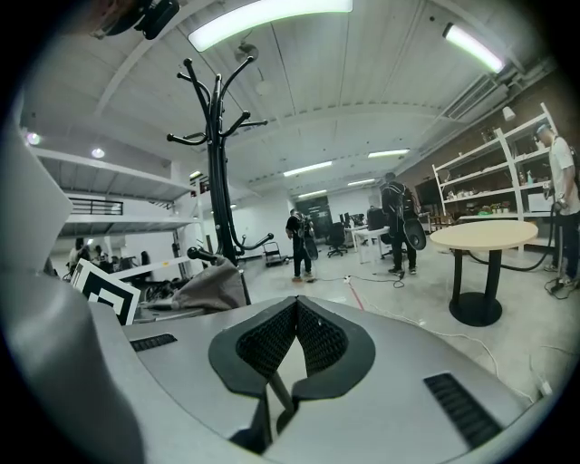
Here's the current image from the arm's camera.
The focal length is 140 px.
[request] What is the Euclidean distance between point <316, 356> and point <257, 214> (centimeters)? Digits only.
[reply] 495.8
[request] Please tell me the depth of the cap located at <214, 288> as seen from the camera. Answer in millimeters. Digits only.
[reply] 203
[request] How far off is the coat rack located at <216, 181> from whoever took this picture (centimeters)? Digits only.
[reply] 32.6
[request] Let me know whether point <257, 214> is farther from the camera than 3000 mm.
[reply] yep
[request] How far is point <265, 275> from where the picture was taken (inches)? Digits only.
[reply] 142.9
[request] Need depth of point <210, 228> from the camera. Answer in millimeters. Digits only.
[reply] 4420
